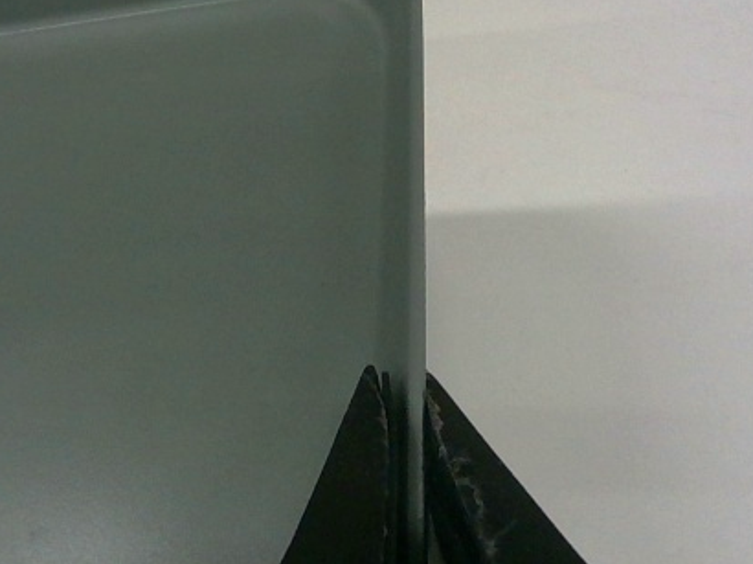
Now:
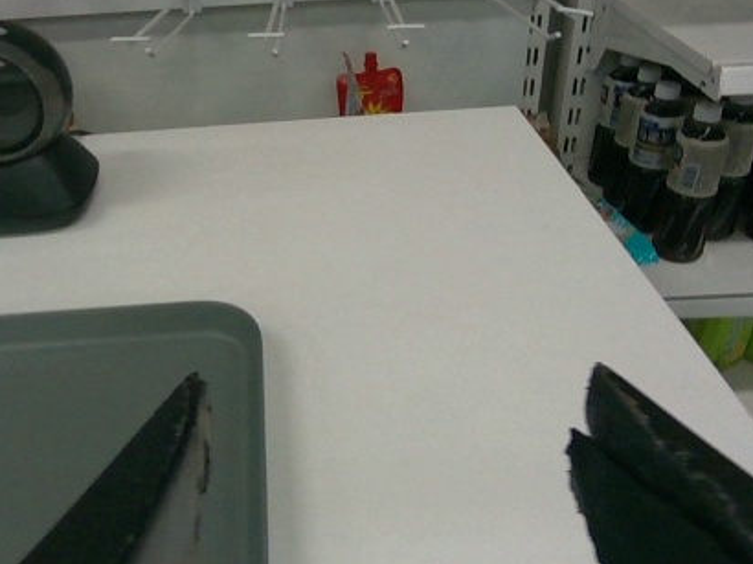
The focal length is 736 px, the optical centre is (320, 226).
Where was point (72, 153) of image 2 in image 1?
out of view
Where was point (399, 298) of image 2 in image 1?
[620, 79]
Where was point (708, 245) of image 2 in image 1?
out of view
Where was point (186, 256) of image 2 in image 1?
hidden
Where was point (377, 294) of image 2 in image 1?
[588, 77]
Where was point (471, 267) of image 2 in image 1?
[718, 32]
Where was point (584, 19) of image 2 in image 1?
out of view
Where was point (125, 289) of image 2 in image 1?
hidden
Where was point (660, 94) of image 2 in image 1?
out of view
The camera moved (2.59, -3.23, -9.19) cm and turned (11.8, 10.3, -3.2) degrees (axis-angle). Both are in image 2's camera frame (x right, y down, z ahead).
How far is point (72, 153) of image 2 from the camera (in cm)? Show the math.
Same point in image 1: out of view, so can't triangulate
Depth by eye: about 52.5 cm
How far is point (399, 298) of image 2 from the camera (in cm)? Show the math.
Same point in image 1: (620, 79)
Lens distortion: small
With the camera's turn undone = (620, 79) rotated by (-11.8, -10.3, 3.2) degrees = (474, 249)
Disparity in x = 474 - 399 = 75 px
Pixels from centre = 474 - 320 = 154 px
Depth = (focal length * move right - pixels from centre * move ahead) / disparity = (736 * 2.59 - 154 * (-9.19)) / 75 = (1906.24 - (-1415.26)) / 75 = 3321.5 / 75 = 44.3 cm
